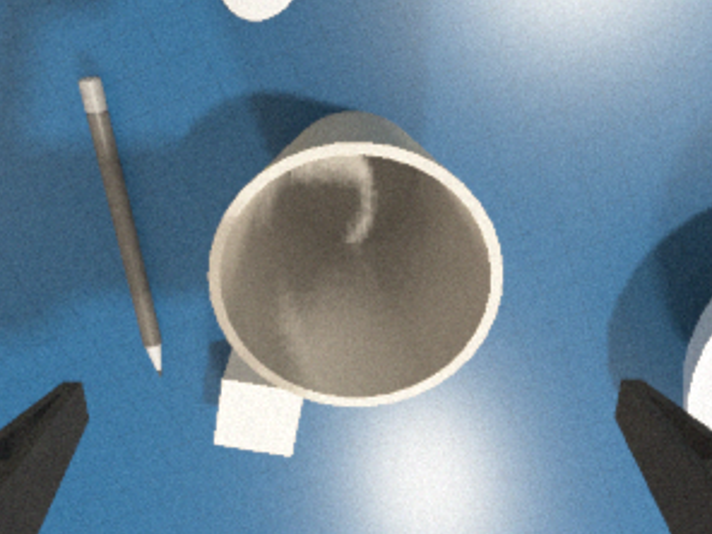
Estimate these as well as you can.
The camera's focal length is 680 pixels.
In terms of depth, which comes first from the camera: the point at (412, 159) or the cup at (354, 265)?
I'd say the point at (412, 159).

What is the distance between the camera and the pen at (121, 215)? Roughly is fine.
I'd estimate 26 centimeters.

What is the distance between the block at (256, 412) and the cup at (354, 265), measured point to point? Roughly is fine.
Roughly 7 centimeters.

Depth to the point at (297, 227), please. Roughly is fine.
Roughly 26 centimeters from the viewpoint.

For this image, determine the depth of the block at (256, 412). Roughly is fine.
It's about 27 centimeters away.

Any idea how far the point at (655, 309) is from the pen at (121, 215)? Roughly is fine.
~22 centimeters

